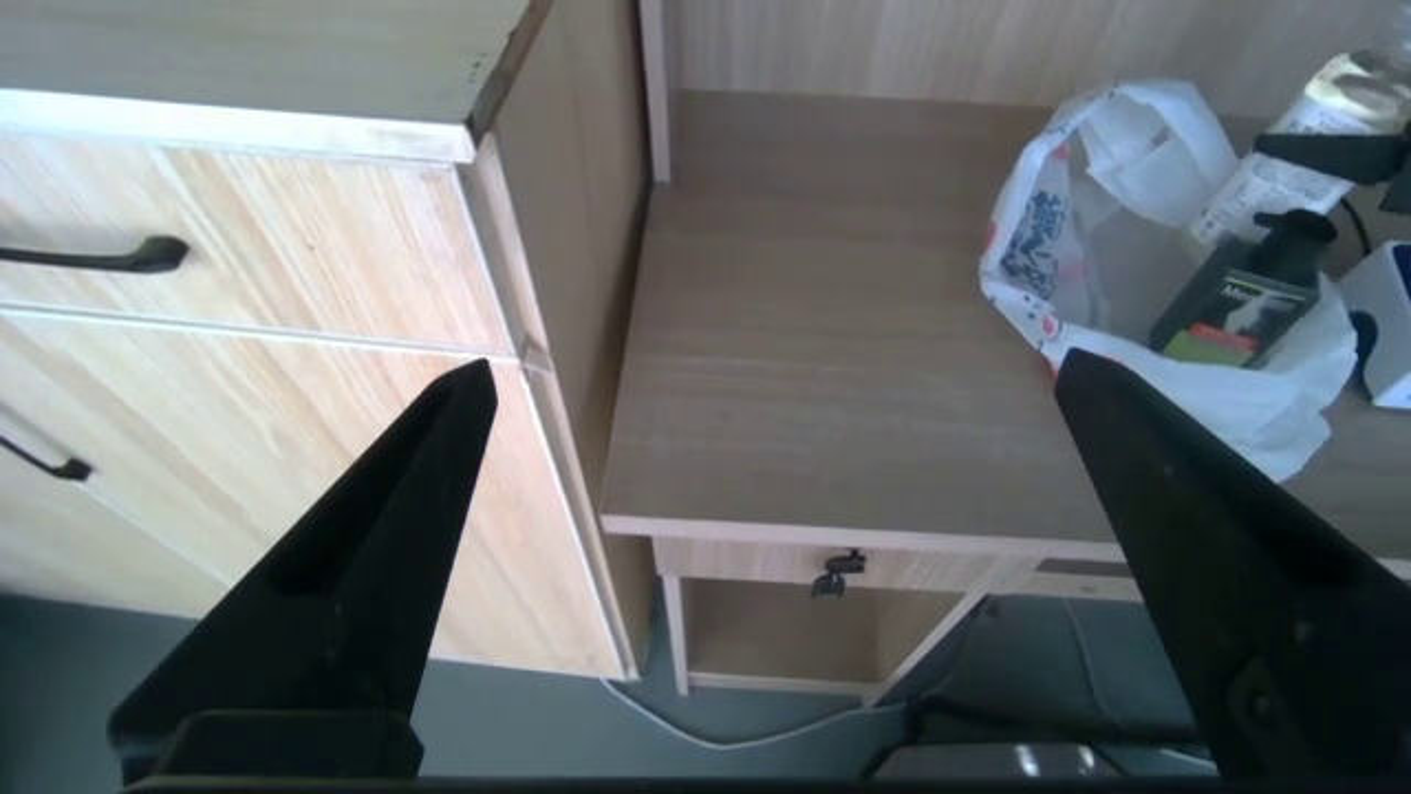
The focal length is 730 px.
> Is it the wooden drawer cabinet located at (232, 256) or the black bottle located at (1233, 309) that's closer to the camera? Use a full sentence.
Comparing how far the wooden drawer cabinet located at (232, 256) and the black bottle located at (1233, 309) are from the camera, the nearer is the wooden drawer cabinet.
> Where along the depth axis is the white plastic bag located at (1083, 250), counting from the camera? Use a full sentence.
By my estimate, the white plastic bag located at (1083, 250) is 0.591 metres from the camera.
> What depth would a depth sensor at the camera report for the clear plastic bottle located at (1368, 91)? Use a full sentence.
The clear plastic bottle located at (1368, 91) sits 0.430 metres from the camera.
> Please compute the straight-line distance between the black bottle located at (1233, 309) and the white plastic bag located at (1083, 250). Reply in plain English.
Straight-line distance, the black bottle located at (1233, 309) to the white plastic bag located at (1083, 250): 0.124 metres.
